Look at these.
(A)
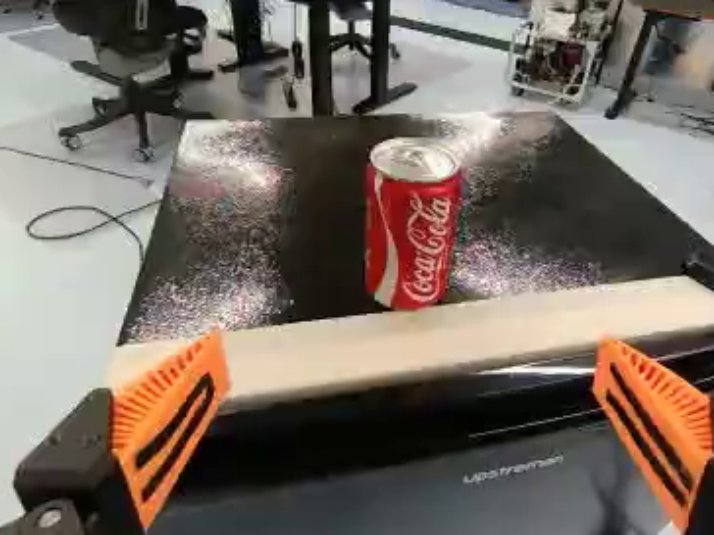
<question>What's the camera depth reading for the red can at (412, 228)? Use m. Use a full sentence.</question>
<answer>From the viewpoint of this photo, the red can at (412, 228) is 0.28 meters away.</answer>
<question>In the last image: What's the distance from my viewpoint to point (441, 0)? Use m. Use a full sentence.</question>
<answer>The distance between the camera and point (441, 0) comes out to 4.74 meters.</answer>
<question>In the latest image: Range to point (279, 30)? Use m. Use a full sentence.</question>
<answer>Point (279, 30) has a depth from the camera of 3.80 meters.</answer>
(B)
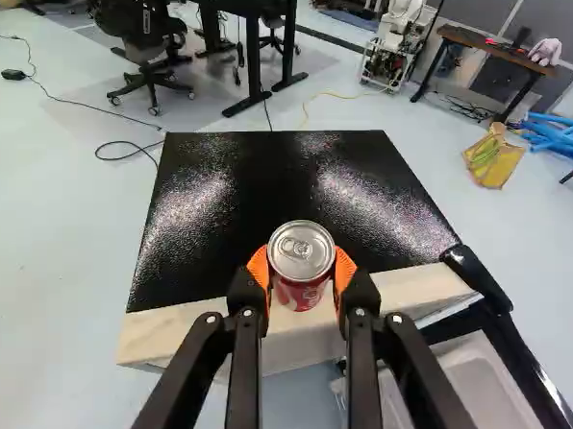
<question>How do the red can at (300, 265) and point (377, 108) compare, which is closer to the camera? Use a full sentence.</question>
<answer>The red can at (300, 265) and point (377, 108) differ in depth, and the closer of them is the red can at (300, 265).</answer>
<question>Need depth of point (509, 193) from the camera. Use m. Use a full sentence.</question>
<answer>The estimated depth of point (509, 193) from the camera is 1.71 meters.</answer>
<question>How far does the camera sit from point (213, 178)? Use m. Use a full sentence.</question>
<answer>The distance from the camera to point (213, 178) is 0.40 meters.</answer>
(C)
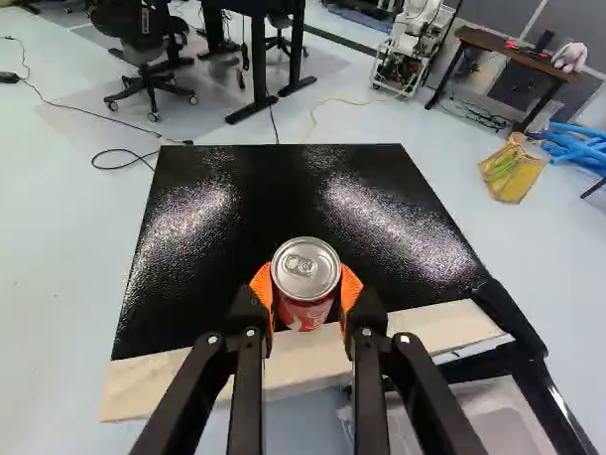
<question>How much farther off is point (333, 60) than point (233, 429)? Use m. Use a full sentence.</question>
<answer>Taking point (233, 429) as the reference, point (333, 60) is farther away by 2.95 meters.</answer>
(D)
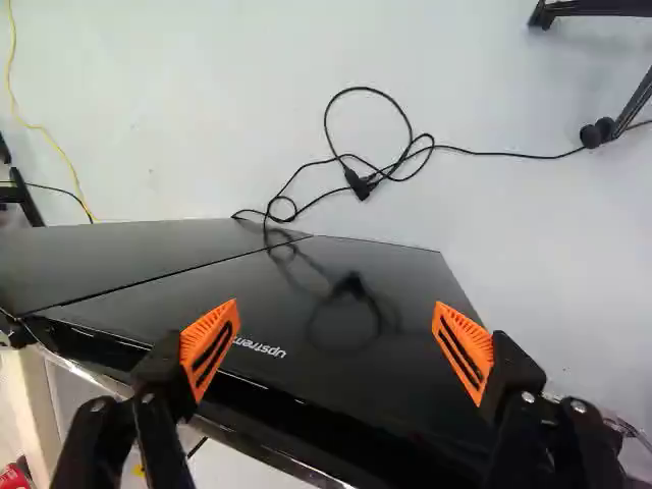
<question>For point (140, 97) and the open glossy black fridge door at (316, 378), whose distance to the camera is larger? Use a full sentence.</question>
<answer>Between point (140, 97) and the open glossy black fridge door at (316, 378), the one lying at greater depth is point (140, 97).</answer>
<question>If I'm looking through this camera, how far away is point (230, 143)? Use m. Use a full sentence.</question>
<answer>From the lens, point (230, 143) is about 1.04 meters away.</answer>
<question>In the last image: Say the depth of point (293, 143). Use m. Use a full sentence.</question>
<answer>The image puts point (293, 143) at a depth of 0.96 meters.</answer>
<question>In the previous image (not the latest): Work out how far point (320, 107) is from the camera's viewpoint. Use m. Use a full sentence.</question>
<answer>The depth of point (320, 107) is 2.26 meters.</answer>
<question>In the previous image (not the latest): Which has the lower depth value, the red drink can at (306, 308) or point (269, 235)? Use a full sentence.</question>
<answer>Looking at the red drink can at (306, 308) and point (269, 235), the camera sits closer to the red drink can at (306, 308).</answer>
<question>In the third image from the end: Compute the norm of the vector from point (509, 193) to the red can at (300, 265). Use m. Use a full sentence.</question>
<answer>The estimated distance from the red can at (300, 265) to point (509, 193) is 2.34 meters.</answer>
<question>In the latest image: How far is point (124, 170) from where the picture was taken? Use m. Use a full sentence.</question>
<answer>Looking through the camera, point (124, 170) is about 1.25 meters away.</answer>
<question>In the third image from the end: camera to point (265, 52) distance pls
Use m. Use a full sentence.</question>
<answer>In camera coordinates, point (265, 52) has a depth of 2.94 meters.</answer>
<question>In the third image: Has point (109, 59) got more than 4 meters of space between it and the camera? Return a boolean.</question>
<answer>False</answer>
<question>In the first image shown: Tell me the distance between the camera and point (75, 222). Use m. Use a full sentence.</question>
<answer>Relative to the camera, point (75, 222) sits at a depth of 1.75 meters.</answer>
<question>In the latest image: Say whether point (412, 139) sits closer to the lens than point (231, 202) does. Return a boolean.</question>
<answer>True</answer>
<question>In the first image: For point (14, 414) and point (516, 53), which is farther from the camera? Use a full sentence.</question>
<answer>Comparing point (516, 53) and point (14, 414), the more distant object is point (516, 53).</answer>
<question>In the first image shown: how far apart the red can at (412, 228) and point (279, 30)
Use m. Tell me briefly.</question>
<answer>Straight-line distance, the red can at (412, 228) to point (279, 30): 4.06 meters.</answer>
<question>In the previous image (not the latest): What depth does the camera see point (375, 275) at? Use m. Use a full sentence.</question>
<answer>The camera sees point (375, 275) at a depth of 0.31 meters.</answer>
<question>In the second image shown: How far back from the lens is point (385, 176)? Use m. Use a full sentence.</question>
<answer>Point (385, 176) lies at roughly 0.44 meters from the camera.</answer>
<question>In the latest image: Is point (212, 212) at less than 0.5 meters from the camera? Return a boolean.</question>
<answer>False</answer>
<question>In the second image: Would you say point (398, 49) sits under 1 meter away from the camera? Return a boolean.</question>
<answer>False</answer>
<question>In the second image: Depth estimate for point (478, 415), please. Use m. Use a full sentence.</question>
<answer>In camera coordinates, point (478, 415) has a depth of 0.31 meters.</answer>
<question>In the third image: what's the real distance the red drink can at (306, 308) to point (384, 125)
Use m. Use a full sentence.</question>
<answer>The real-world distance between the red drink can at (306, 308) and point (384, 125) is approximately 2.39 meters.</answer>
